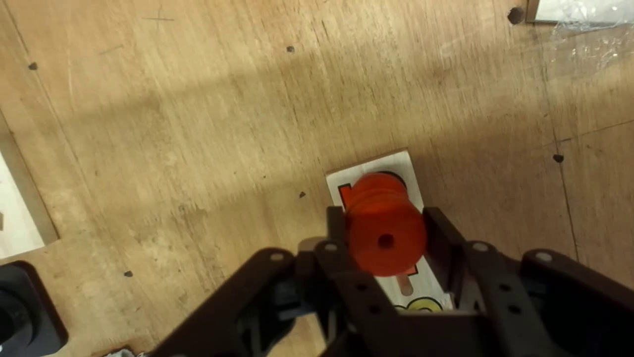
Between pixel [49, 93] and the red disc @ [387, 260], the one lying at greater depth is pixel [49, 93].
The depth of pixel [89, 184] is 0.253 m.
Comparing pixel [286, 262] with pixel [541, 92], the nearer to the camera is pixel [286, 262].
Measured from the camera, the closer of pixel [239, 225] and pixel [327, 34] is pixel [327, 34].
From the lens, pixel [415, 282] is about 0.248 m away.
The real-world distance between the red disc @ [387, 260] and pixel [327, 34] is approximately 0.138 m.
